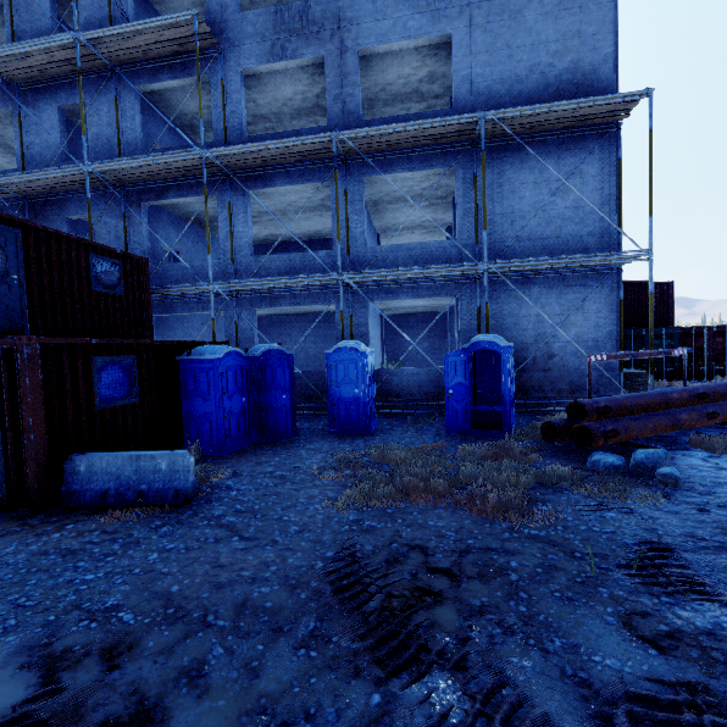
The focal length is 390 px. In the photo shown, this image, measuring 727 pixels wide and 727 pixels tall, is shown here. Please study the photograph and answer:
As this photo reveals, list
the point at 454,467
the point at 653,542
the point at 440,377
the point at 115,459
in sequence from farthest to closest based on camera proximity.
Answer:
the point at 440,377, the point at 454,467, the point at 115,459, the point at 653,542

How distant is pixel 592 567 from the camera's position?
3.75 metres

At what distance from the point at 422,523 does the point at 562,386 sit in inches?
357

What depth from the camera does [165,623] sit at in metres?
3.24

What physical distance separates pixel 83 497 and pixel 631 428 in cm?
966

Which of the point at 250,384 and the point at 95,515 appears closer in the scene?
the point at 95,515

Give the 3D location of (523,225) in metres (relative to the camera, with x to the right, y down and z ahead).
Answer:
(4.87, -4.20, 12.07)

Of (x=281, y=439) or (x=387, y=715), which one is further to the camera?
(x=281, y=439)

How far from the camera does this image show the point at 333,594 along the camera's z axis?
354 cm

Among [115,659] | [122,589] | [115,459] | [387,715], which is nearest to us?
[387,715]

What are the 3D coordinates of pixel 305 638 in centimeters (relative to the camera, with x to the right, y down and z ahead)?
(-47, 223, 312)

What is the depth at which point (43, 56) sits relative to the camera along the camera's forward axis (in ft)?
42.2

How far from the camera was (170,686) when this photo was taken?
2.72 metres

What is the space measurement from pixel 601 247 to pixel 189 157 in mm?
12603

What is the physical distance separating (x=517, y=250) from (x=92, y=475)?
39.5 ft

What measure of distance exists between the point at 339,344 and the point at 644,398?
22.6 feet

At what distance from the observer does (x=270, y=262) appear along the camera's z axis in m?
13.3

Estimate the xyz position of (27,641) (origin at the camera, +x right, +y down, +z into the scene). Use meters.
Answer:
(-2.72, 2.25, 3.07)

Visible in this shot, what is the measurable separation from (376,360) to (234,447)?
33.6 ft

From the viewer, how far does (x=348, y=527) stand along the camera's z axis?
4885 mm

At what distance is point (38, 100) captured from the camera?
560 inches

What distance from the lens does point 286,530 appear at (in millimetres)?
4870

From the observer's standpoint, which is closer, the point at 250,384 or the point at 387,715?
the point at 387,715
